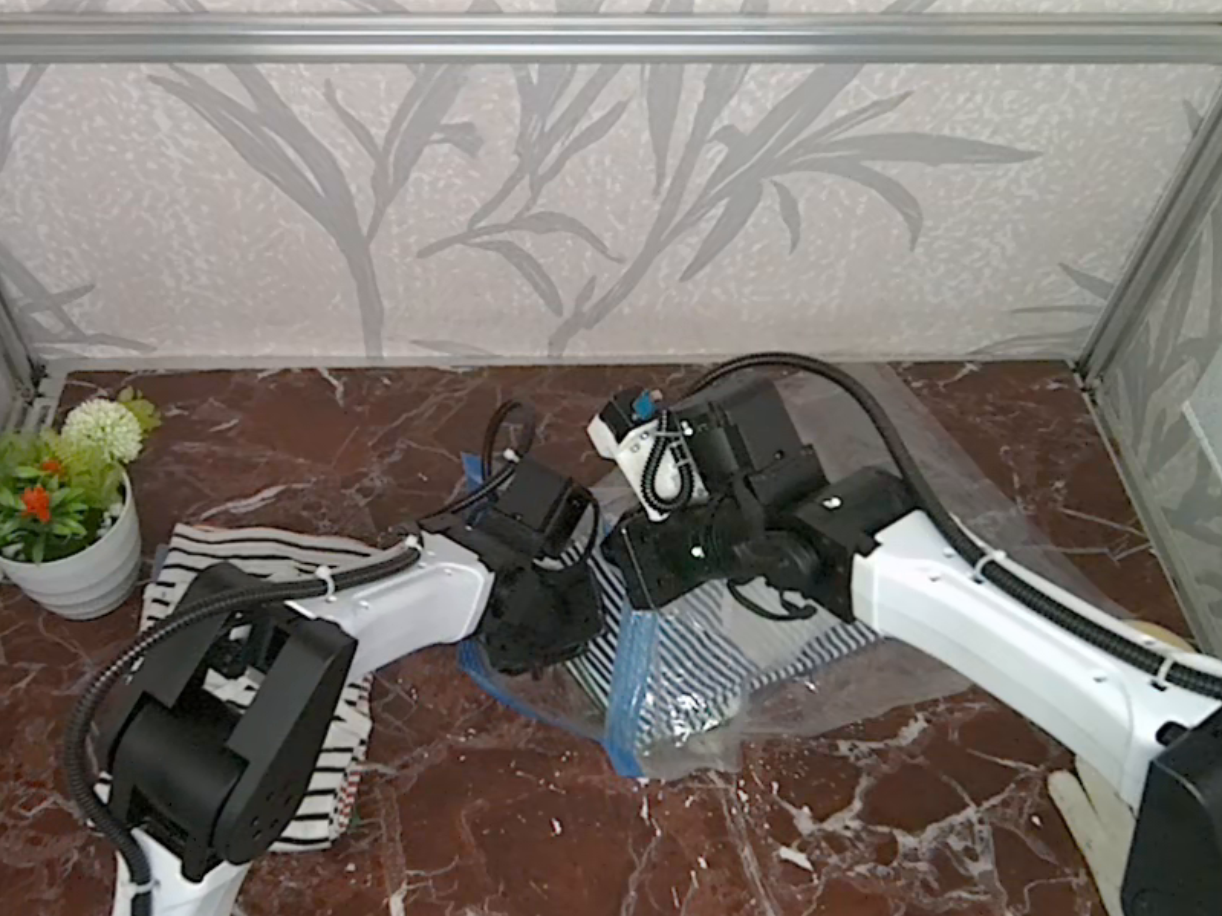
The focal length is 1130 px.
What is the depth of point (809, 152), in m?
1.076
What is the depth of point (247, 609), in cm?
59.5
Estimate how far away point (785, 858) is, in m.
0.891
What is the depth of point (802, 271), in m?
1.189
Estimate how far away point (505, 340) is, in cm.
125.2
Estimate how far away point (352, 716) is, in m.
0.907
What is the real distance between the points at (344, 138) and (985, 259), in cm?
67.2
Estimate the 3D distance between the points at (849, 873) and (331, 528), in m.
0.555
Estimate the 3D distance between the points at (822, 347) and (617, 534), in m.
0.603
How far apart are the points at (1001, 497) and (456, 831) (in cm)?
62.6
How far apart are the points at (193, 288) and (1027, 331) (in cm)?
91.1
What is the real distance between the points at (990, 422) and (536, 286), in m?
0.501
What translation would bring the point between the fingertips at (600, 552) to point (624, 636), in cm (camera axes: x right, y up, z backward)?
1.6, -6.1, 2.8
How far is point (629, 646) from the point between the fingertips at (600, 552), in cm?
7.7
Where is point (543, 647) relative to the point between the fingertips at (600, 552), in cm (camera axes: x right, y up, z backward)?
-4.3, -7.7, -2.4
